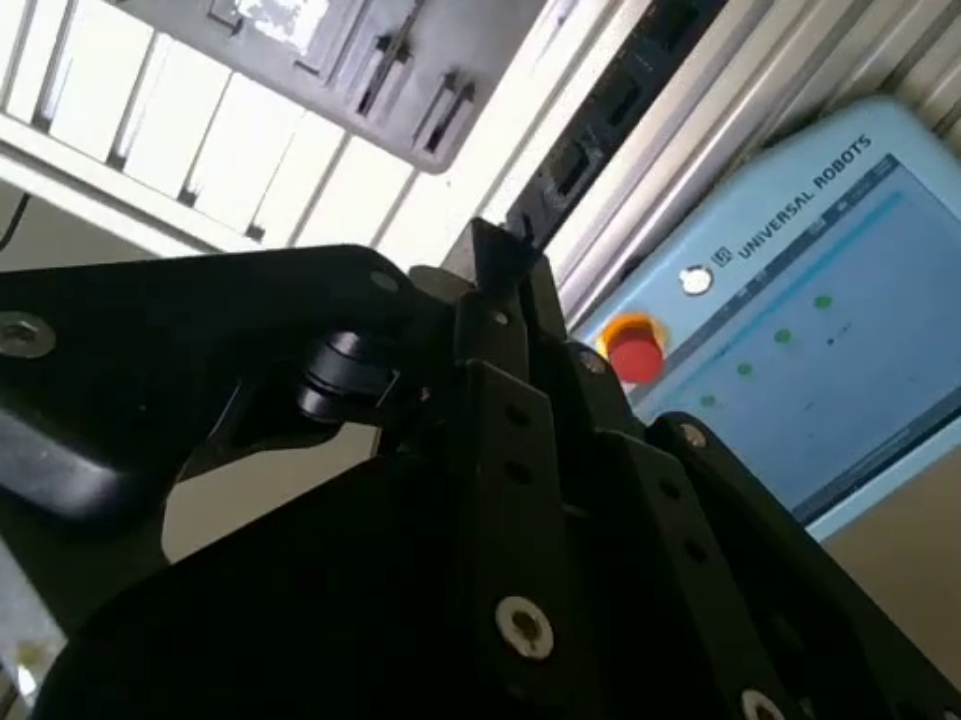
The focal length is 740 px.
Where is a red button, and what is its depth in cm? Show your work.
Location: (634, 352)
Endpoints: (624, 326), (645, 382)
Size in pixels = √((645 − 624)² + (382 − 326)²) = 60 px
Real size ≈ 3.1 cm
Depth = focal length × real size / size in pixels = 740 × 3.1 / 60 = 38.2 cm
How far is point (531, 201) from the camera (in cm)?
16.5
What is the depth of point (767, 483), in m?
0.458
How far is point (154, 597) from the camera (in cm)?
6.0
